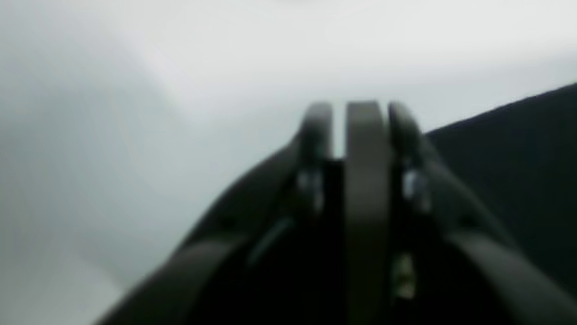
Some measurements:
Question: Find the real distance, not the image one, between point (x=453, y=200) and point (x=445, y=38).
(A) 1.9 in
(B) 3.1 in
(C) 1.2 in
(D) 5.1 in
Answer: (D) 5.1 in

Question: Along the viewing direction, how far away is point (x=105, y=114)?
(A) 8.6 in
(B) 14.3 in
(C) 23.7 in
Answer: (A) 8.6 in

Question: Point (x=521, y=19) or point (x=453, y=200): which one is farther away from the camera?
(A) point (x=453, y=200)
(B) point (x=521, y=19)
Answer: (B) point (x=521, y=19)

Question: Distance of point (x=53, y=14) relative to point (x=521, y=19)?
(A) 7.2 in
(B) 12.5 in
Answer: (A) 7.2 in

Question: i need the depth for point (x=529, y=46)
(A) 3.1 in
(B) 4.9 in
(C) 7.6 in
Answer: (C) 7.6 in

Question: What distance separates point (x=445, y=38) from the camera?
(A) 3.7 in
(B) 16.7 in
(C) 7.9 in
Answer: (C) 7.9 in

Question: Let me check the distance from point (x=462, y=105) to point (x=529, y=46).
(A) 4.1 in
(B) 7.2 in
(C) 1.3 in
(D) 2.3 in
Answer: (C) 1.3 in

